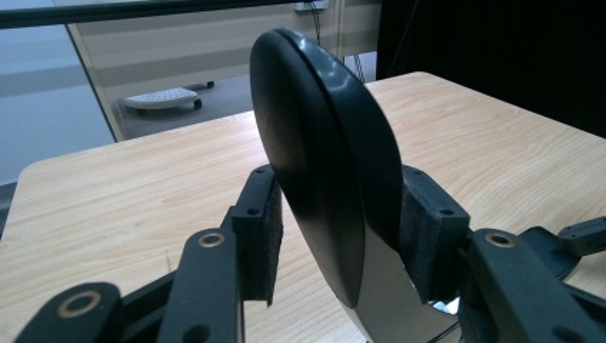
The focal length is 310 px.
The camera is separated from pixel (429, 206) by 7.8 cm.
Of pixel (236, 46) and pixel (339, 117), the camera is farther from pixel (236, 46).
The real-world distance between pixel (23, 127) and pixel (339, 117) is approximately 151.9 cm.
